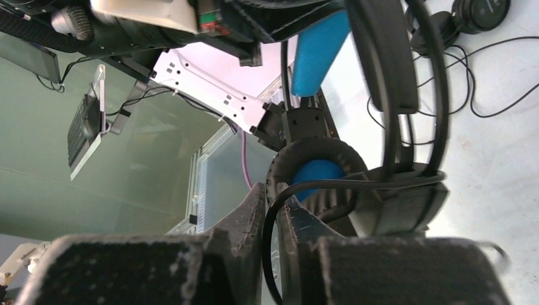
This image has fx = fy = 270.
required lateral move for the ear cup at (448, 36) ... right
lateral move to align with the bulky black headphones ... right: 28.5cm
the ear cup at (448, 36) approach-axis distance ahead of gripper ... 31.4cm
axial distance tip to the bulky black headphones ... 30.4cm
